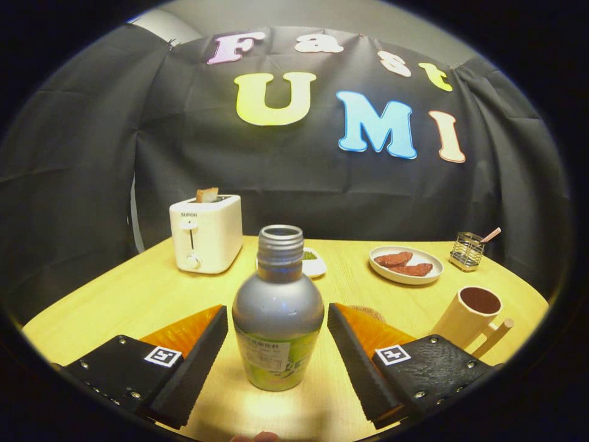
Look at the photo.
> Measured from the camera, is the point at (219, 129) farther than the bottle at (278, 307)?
Yes
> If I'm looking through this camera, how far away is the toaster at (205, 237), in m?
0.335 m
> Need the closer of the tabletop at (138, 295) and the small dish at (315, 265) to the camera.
The tabletop
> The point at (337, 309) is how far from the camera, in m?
0.136 m
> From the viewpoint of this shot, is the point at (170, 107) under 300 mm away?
No
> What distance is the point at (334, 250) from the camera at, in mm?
543 mm
